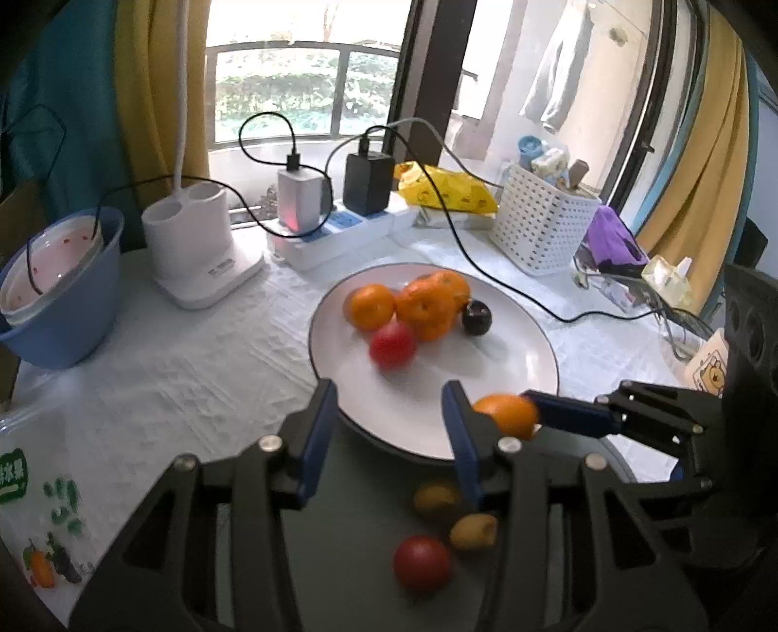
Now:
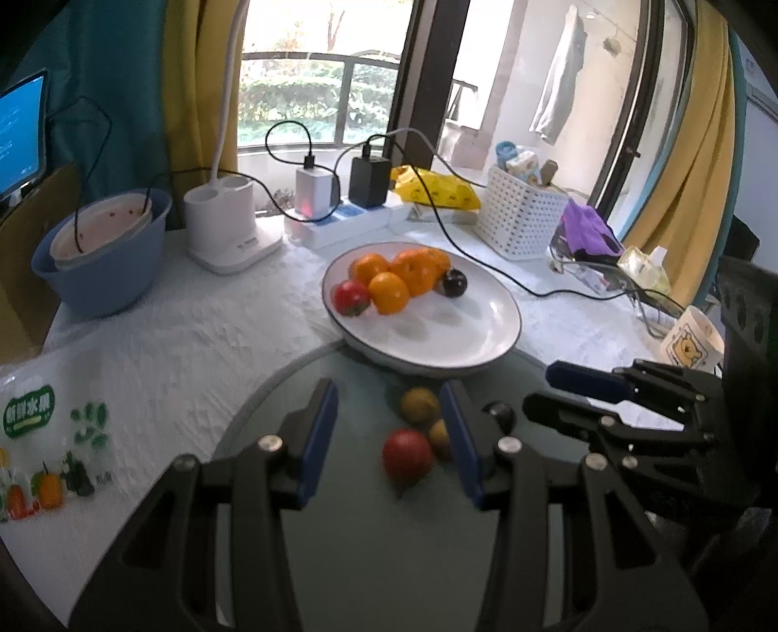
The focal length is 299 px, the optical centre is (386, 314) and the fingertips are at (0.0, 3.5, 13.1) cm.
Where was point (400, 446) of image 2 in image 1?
[413, 558]
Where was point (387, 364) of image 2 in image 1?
[396, 454]
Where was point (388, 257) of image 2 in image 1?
[394, 289]
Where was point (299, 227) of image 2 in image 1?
[283, 243]
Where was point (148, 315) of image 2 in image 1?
[109, 367]
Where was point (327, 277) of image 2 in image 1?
[318, 315]
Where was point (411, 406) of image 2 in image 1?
[427, 505]
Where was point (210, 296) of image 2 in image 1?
[177, 341]
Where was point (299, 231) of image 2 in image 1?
[284, 248]
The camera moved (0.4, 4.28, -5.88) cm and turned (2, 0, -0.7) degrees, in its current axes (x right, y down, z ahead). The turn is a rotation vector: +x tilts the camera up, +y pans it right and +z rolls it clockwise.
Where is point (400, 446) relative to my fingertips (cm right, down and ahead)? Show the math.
Same point in image 1: (413, 558)
Lens distortion: too large to triangulate
Depth ≈ 15.5 cm
Right of the camera ≈ 0.7 cm
Down from the camera ≈ 7.3 cm
From the fingertips = (right, down, depth) − fingertips = (0.7, 7.3, 15.5) − (0.0, 3.5, 13.1) = (0.7, 3.8, 2.4) cm
Is that point where the fingertips would close? no
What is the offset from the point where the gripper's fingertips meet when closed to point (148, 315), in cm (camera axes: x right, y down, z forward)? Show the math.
Same point in image 1: (109, 367)
Lens distortion: too large to triangulate
Depth ≈ 21.1 cm
Right of the camera ≈ -22.0 cm
Down from the camera ≈ 0.1 cm
From the fingertips = (right, down, depth) − fingertips = (-22.0, 0.1, 21.1) − (0.0, 3.5, 13.1) = (-22.0, -3.4, 8.0) cm
Is that point where the fingertips would close? no
